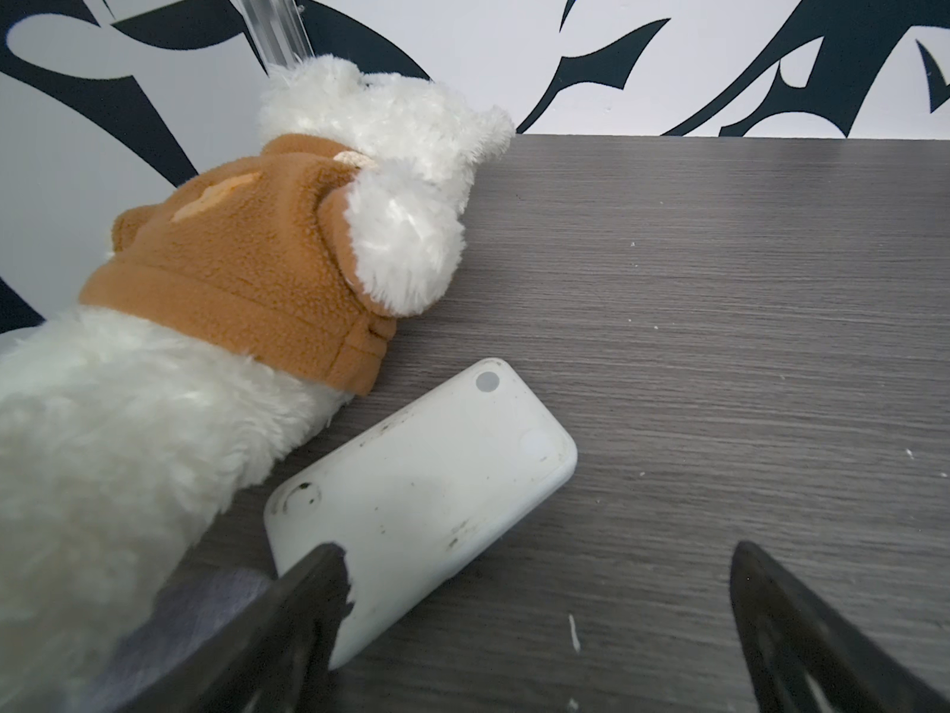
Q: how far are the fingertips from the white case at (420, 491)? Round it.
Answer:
It measures 7 centimeters.
